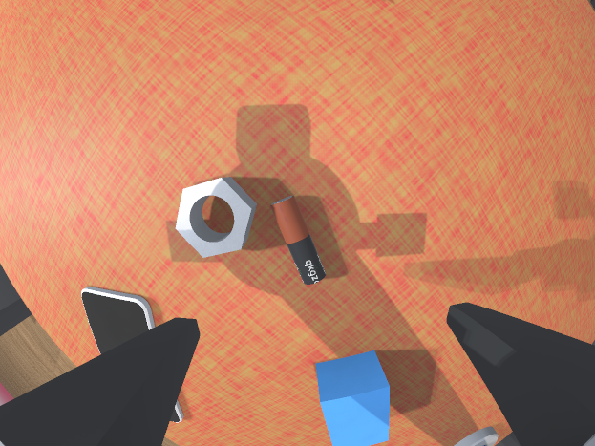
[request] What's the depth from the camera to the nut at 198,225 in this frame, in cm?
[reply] Approximately 13.8 cm.
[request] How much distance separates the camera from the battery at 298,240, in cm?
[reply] Approximately 13.8 cm.
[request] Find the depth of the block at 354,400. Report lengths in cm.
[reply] Approximately 13.4 cm.
